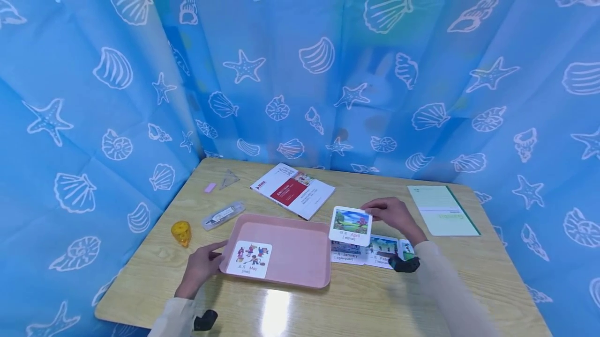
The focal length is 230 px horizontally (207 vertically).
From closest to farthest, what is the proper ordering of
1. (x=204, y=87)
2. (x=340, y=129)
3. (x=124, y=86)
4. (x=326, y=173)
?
1. (x=124, y=86)
2. (x=204, y=87)
3. (x=340, y=129)
4. (x=326, y=173)

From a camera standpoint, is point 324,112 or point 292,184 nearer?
point 324,112

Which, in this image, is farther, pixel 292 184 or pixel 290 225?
pixel 292 184

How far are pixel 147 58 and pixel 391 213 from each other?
0.744 metres

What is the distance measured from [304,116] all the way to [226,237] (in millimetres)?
455

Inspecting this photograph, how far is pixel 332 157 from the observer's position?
2.768 ft

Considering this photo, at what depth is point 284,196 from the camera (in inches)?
29.86

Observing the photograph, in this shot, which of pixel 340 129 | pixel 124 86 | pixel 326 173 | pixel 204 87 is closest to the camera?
pixel 124 86

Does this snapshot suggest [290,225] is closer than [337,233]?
No

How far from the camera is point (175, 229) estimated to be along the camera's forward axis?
0.651m

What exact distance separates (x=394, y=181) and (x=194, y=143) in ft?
2.462

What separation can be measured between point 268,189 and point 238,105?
1.018ft

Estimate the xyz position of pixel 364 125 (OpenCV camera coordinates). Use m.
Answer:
(0.215, -0.150, 0.719)

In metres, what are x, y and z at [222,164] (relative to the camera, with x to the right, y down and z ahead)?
(-0.280, -0.019, 0.893)

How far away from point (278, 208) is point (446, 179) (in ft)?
2.029

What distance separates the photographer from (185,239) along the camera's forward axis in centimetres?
64.0

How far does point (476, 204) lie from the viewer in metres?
0.777

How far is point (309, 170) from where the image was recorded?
2.800ft

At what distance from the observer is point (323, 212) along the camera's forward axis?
2.373ft

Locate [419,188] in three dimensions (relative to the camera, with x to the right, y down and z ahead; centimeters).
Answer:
(43.4, 7.5, 81.1)

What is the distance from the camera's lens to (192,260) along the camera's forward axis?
0.505 meters

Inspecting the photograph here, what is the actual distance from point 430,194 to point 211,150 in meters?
0.806

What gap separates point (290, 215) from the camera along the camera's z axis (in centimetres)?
71.0
